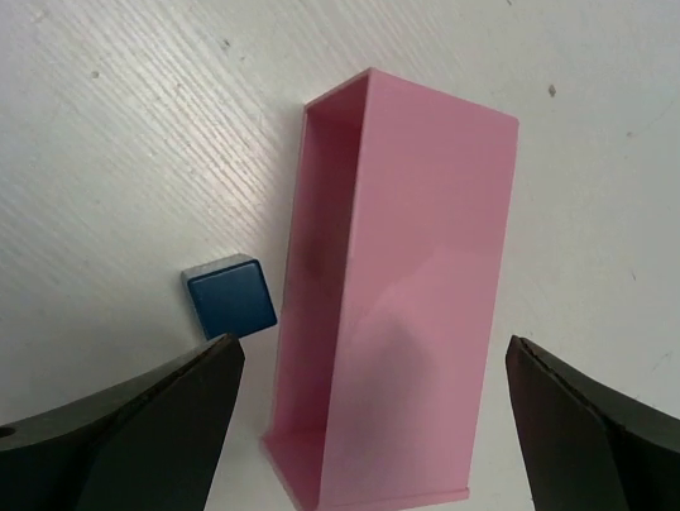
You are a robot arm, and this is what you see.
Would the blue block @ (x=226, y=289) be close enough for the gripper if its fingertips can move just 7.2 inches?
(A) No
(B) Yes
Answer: B
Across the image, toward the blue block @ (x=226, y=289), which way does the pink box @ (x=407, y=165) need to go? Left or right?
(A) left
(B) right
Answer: A
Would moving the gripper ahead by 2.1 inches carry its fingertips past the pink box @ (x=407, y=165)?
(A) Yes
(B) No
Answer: B
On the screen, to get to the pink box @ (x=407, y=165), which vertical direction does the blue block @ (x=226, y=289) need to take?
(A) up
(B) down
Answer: A
